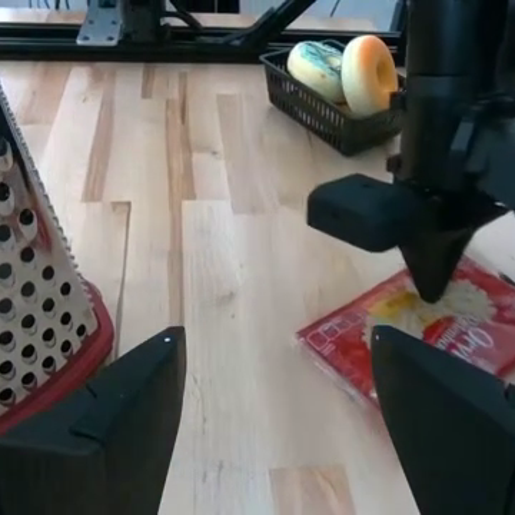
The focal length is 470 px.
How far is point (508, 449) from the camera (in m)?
0.061
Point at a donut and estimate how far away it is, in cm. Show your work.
Location: (315, 59)
Endpoints: (290, 74), (340, 70)
Span in pixels = √((340 - 290)² + (74 - 70)²) = 50 px
Actual span ≈ 5.0 cm
Depth = focal length × actual span / span in pixels = 470 × 5.0 / 50 = 47.0 cm
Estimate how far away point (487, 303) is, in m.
0.329
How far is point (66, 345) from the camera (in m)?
0.259
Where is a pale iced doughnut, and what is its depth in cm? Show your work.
Location: (369, 70)
Endpoints: (358, 38), (378, 111)
Span in pixels = √((378 - 358)² + (111 - 38)²) = 76 px
Actual span ≈ 7.1 cm
Depth = focal length × actual span / span in pixels = 470 × 7.1 / 76 = 43.9 cm
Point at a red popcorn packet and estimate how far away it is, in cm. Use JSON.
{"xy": [487, 324], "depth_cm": 31.6}
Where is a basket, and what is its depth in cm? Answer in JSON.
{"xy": [351, 135], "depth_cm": 45.3}
